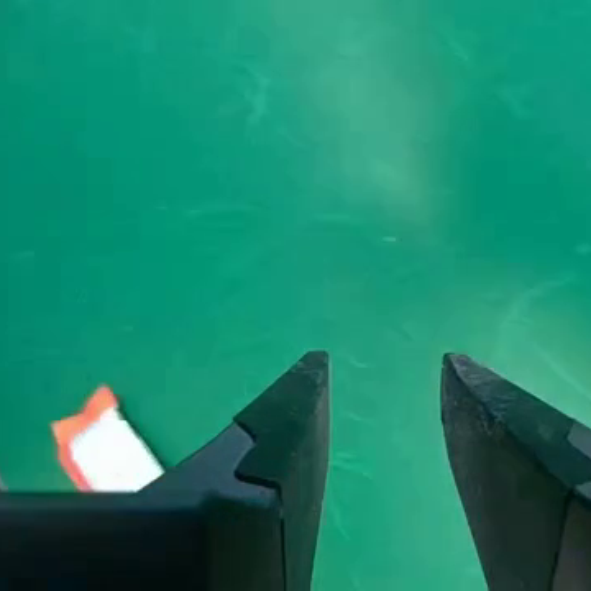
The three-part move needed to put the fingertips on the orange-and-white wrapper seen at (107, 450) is 4.8 inches left, 3.9 inches down and 4.3 inches forward.
